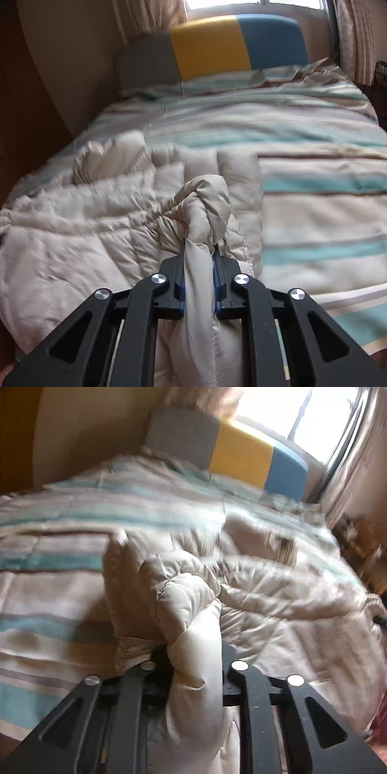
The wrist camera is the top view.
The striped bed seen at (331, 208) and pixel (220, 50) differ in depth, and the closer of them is the striped bed seen at (331, 208).
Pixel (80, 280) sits 13.7 cm from the camera.
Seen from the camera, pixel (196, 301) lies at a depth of 7.5 cm.
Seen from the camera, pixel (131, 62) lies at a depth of 81.8 cm.
